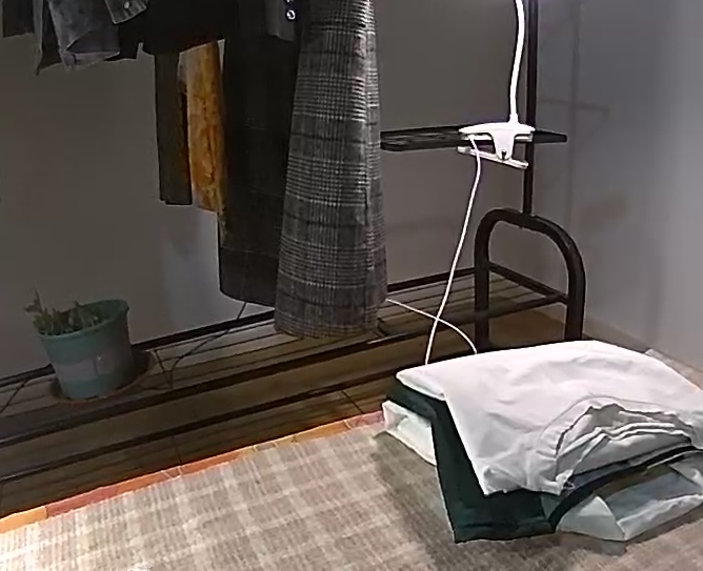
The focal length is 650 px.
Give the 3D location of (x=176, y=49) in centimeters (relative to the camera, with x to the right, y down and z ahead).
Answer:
(-22.3, -30.0, 75.8)

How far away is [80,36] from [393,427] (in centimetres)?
55.1

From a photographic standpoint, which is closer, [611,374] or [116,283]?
[611,374]

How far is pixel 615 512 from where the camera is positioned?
444 mm

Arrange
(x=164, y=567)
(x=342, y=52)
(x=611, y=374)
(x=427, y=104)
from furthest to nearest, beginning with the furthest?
(x=427, y=104), (x=342, y=52), (x=611, y=374), (x=164, y=567)

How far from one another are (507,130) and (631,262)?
0.662 m

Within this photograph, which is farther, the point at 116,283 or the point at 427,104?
the point at 427,104

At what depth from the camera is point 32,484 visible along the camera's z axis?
3.475ft

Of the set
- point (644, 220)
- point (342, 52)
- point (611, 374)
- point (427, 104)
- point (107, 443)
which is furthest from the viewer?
point (427, 104)

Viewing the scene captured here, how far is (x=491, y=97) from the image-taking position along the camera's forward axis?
169.8 cm

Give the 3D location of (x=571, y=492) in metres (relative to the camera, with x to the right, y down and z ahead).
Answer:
(0.165, 0.153, 0.448)

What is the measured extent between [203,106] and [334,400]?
68.3cm

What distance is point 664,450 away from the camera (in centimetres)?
48.5

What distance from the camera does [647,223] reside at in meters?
1.380

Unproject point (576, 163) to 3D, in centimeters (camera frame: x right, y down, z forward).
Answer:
(56.2, -32.7, 157.4)

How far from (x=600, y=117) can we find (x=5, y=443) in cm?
142.0

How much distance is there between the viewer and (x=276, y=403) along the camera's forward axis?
1.301 m

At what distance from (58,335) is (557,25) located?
137.2 cm

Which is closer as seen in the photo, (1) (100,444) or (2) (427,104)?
(1) (100,444)

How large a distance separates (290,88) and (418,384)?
462 millimetres

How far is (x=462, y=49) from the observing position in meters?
1.626

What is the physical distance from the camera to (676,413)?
0.503 metres

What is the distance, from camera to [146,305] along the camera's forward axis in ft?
4.922
